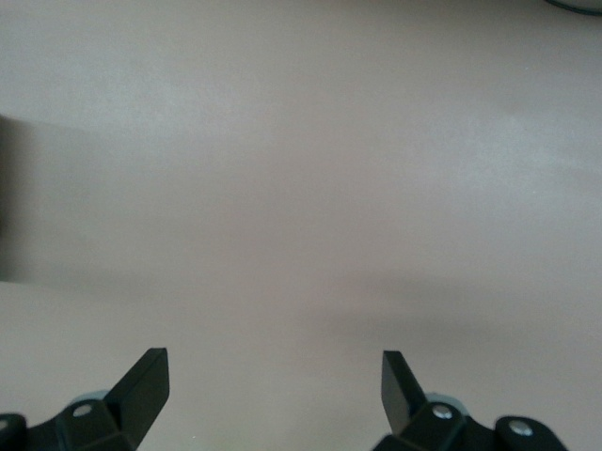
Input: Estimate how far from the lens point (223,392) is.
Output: Approx. 61.5cm
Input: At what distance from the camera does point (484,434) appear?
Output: Approx. 10.2cm
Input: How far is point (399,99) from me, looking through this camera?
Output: Approx. 55.7cm
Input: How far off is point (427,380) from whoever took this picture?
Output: Approx. 62.4cm
